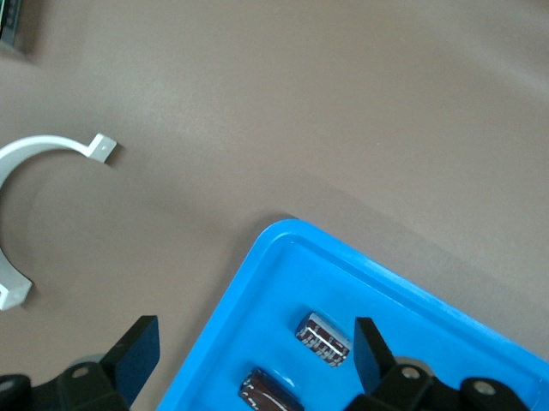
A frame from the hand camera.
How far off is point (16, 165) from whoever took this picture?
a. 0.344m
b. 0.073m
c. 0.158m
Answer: a
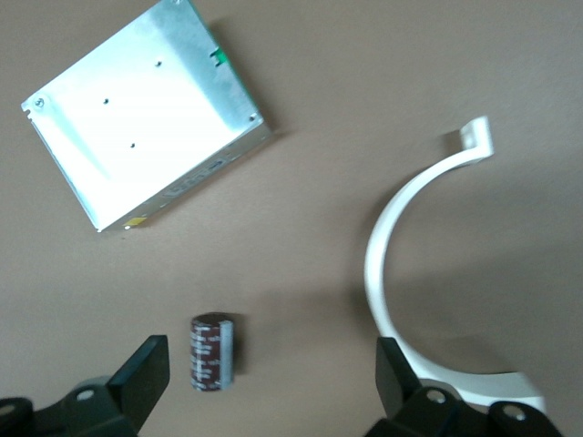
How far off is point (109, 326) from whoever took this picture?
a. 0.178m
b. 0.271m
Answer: b
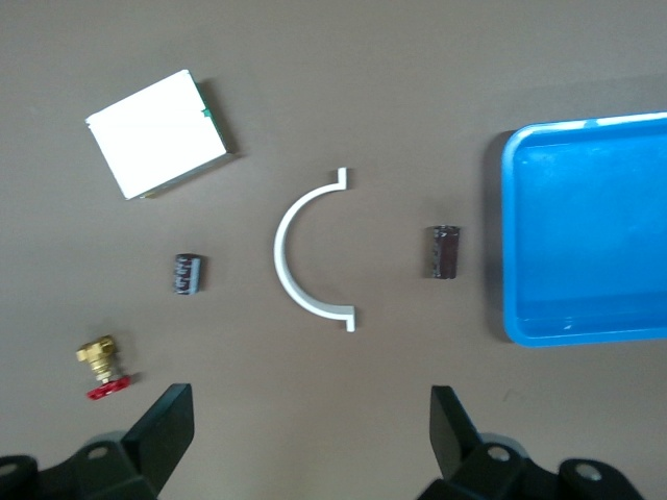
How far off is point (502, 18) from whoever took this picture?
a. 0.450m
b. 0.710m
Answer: a
